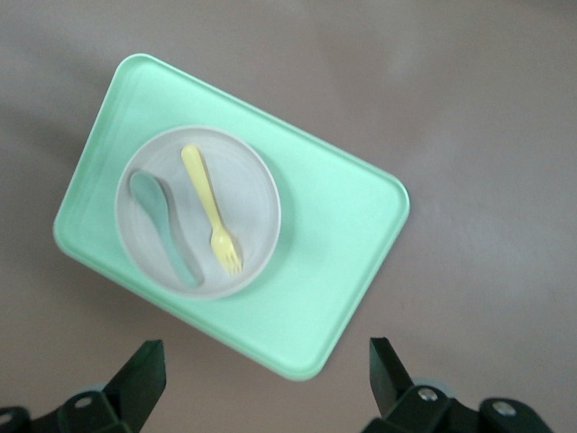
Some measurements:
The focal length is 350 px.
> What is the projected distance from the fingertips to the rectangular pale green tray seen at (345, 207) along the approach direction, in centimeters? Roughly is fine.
24 centimeters
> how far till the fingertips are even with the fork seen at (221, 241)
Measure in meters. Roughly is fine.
0.25 meters
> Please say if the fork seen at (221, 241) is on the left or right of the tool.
Left
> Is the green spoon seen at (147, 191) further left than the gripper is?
Yes
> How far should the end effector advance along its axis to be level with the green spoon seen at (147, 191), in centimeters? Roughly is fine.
24 centimeters
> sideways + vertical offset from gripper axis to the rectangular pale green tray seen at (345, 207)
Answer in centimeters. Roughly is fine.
8 centimeters to the right; 4 centimeters up
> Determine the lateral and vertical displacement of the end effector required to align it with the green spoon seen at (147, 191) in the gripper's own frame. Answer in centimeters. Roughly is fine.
15 centimeters to the left; 6 centimeters up
